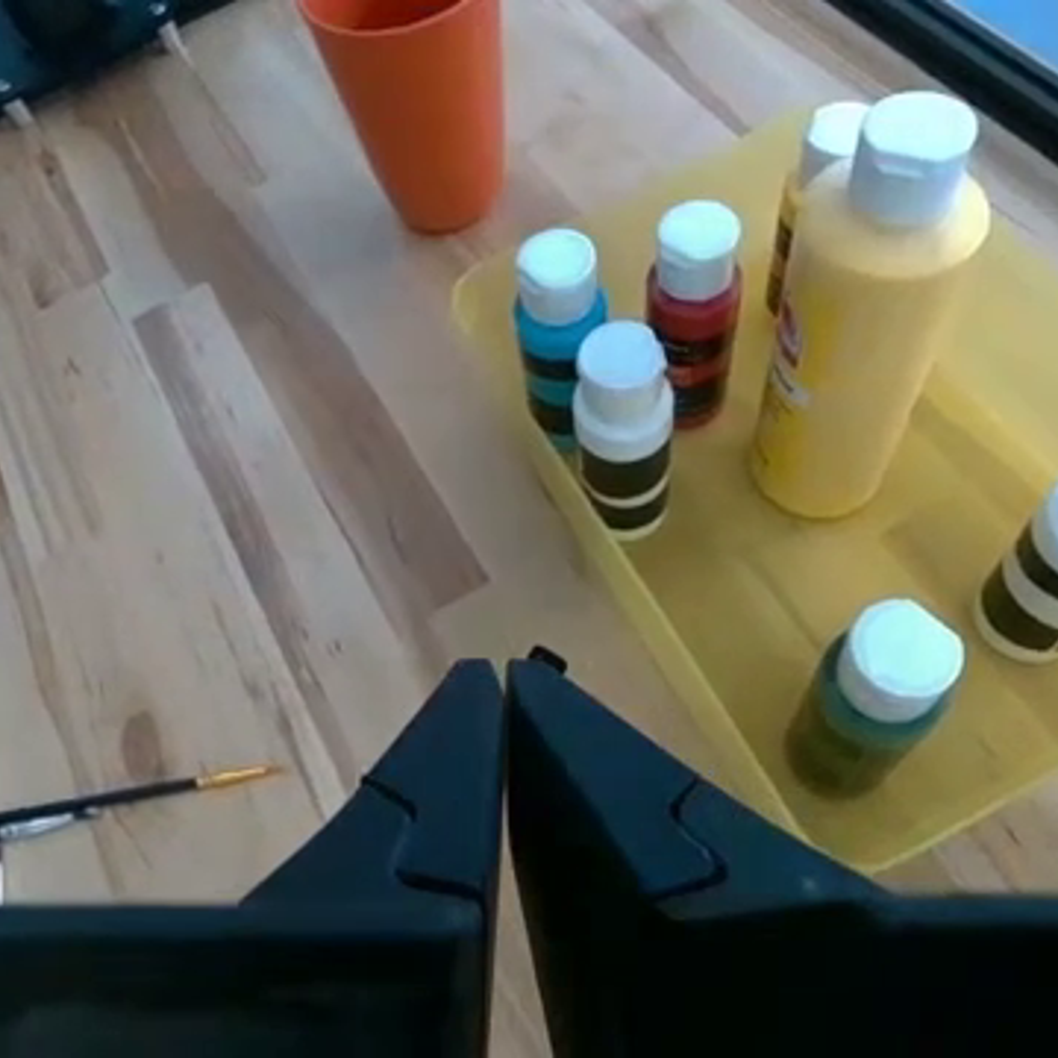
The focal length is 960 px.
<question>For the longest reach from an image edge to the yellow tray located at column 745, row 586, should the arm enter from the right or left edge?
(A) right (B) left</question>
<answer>B</answer>
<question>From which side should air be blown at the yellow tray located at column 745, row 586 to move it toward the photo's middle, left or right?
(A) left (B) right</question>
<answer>B</answer>
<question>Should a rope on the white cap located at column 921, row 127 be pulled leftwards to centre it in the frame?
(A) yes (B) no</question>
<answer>A</answer>
